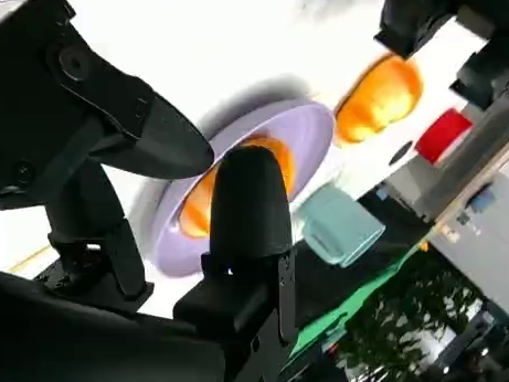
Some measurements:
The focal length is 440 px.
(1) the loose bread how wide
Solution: Roughly 5.3 centimetres
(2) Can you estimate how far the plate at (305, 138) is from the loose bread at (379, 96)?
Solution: Roughly 8.1 centimetres
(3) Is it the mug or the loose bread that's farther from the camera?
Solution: The mug
